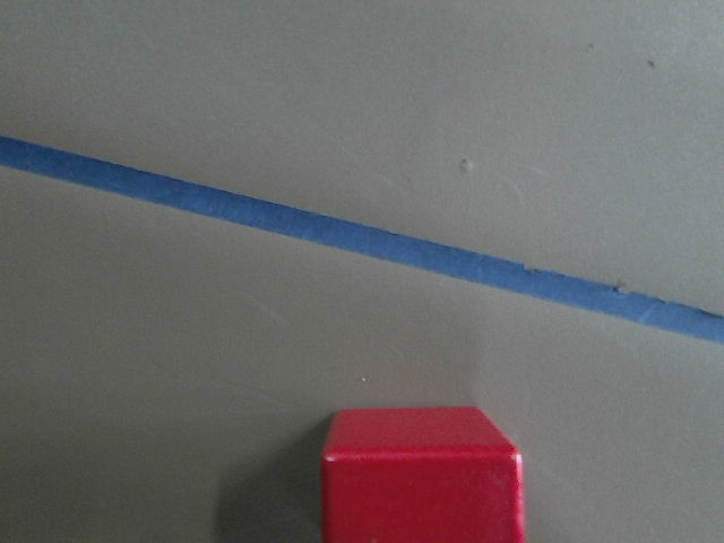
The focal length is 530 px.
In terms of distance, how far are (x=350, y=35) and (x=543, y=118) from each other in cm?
7.1

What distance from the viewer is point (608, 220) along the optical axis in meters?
0.177

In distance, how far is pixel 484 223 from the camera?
17.7 centimetres

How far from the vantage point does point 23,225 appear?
178mm

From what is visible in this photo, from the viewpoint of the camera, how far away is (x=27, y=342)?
17.8cm

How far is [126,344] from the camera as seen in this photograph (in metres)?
0.177

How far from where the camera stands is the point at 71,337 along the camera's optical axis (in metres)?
0.178

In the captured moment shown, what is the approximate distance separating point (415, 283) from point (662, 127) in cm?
9.9

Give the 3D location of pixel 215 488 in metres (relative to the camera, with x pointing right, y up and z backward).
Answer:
(-0.049, -0.072, -0.176)

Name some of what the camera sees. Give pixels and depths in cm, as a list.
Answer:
- red block (422, 480): 12.8 cm

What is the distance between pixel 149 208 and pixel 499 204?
4.64 inches

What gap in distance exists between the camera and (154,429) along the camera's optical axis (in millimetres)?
177

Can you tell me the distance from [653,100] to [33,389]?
0.759 ft

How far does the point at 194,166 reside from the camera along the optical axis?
178 mm

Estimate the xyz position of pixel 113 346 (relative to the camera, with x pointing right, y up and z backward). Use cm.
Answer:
(-8.4, -2.4, -17.7)
